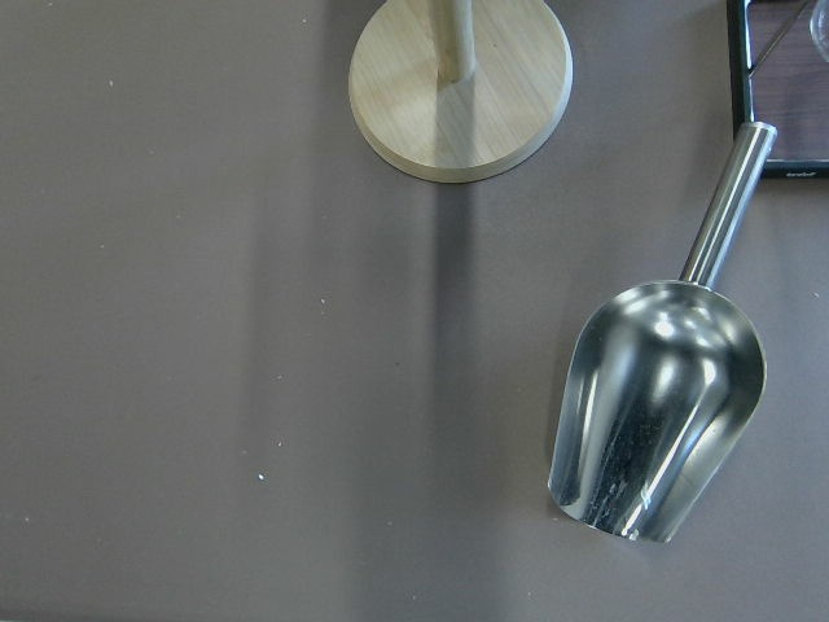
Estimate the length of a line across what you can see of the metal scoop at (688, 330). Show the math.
Actual span: about 8.2 cm
Edge pixels: (620, 294), (764, 370)
Span in pixels = sqrt((764 - 620)^2 + (370 - 294)^2) = 163 px
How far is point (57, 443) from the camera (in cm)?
40.7
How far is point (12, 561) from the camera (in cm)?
39.6
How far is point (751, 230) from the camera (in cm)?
36.8
